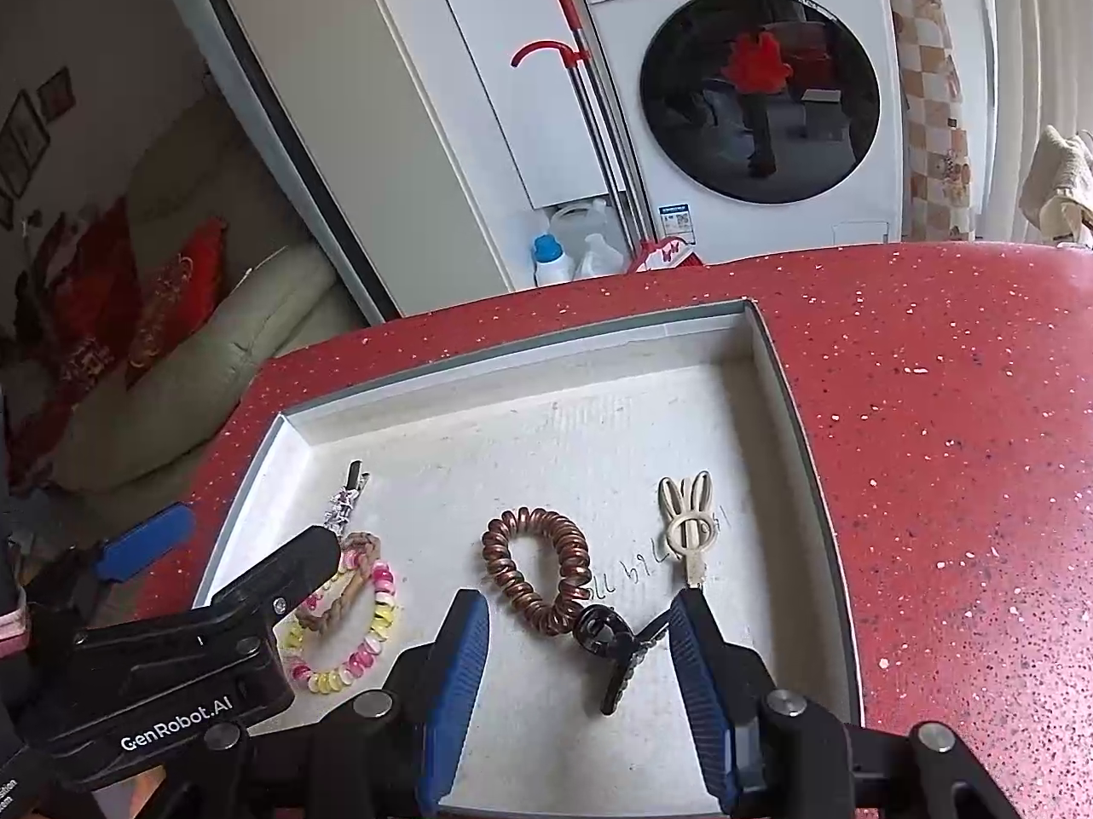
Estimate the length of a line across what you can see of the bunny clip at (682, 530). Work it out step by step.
True size ≈ 2.1 cm
Edge pixels: (664, 533), (717, 526)
Apparent size = √((717 - 664)² + (533 - 526)²) = 53 px
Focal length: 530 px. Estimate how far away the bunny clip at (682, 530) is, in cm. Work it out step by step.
Depth = focal length × true size / apparent size = 530 × 2.1 / 53 = 21.0 cm
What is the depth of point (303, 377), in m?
0.407
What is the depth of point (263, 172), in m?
0.993
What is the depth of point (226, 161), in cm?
99.5
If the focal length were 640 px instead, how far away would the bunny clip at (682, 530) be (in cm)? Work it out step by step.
Depth = focal length × true size / apparent size = 640 × 2.1 / 53 = 25.4 cm
